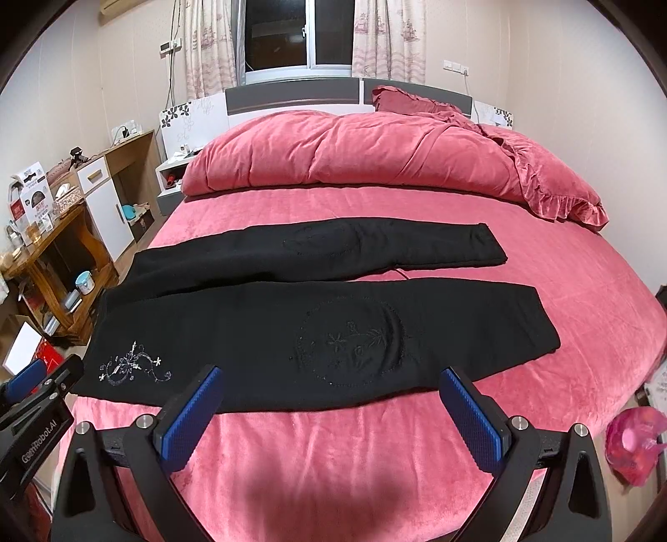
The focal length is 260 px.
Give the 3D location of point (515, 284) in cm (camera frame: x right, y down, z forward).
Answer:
(35.0, -1.2, 39.9)

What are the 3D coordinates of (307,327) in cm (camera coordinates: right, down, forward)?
(-3.4, 5.0, 34.9)

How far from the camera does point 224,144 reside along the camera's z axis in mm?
623

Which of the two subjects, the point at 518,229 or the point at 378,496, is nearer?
the point at 378,496

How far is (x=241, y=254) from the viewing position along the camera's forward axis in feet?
1.340

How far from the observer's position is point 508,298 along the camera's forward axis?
374 millimetres

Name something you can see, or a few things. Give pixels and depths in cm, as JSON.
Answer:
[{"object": "bed", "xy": [333, 479], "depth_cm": 21.5}]

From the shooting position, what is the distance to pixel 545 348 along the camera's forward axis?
0.299 meters

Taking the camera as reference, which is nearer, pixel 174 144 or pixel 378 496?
pixel 378 496

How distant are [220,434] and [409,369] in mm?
242

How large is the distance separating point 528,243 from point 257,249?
25.44 inches

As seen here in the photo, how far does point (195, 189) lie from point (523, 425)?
876mm

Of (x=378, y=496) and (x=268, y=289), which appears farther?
(x=268, y=289)

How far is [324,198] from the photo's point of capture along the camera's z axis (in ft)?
2.118

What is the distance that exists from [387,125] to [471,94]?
5.579ft

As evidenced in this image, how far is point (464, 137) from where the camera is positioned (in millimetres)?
650

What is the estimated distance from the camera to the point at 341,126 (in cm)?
65.8

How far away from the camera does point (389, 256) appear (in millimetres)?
429
